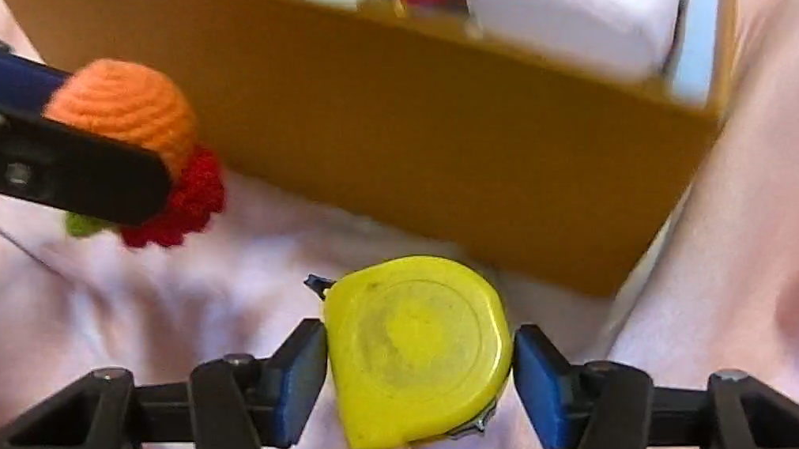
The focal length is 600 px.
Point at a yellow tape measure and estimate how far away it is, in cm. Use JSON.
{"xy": [416, 328], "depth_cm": 12.9}
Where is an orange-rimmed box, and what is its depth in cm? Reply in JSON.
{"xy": [552, 171], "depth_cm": 17.4}
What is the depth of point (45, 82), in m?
0.146
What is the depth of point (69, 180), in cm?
11.1
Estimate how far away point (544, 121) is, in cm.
15.8
